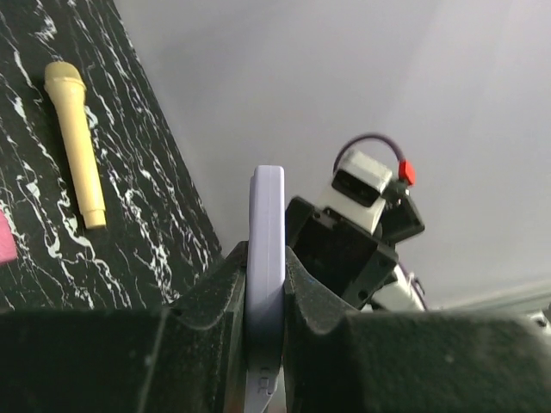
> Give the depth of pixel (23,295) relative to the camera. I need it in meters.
0.35 meters
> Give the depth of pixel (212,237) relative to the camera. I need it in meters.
0.82 meters
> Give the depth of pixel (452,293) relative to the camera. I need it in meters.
0.81 meters
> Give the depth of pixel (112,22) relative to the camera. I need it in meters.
0.70 meters
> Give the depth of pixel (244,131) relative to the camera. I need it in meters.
0.79 meters
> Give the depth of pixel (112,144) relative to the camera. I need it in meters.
0.57 meters
